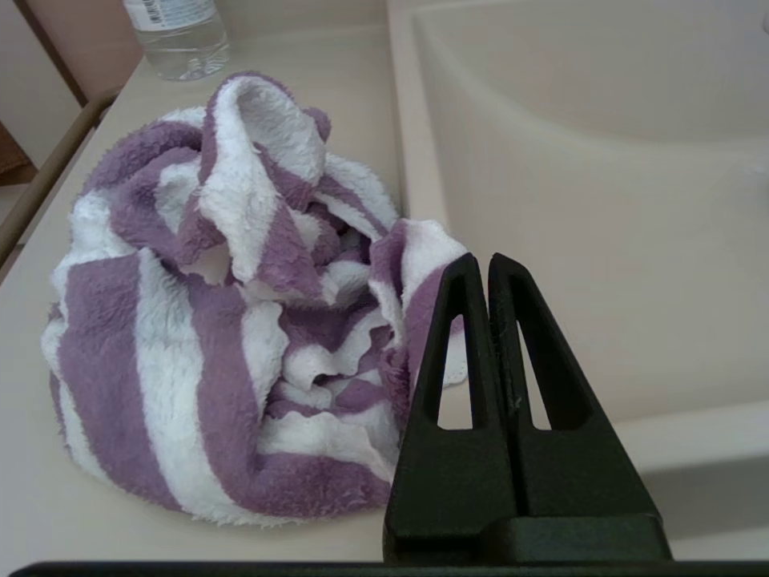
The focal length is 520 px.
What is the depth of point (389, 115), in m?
0.37
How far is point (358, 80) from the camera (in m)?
0.40
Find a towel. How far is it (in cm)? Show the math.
Location: (228, 320)
Opposite edges: (180, 510), (308, 108)
Apparent span = √((308 - 180)² + (510 - 108)²) = 422 px
Real span ≈ 14.6 cm
Depth = focal length × real span / apparent span = 520 × 14.6 / 422 = 18.0 cm
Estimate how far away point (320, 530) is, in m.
0.18
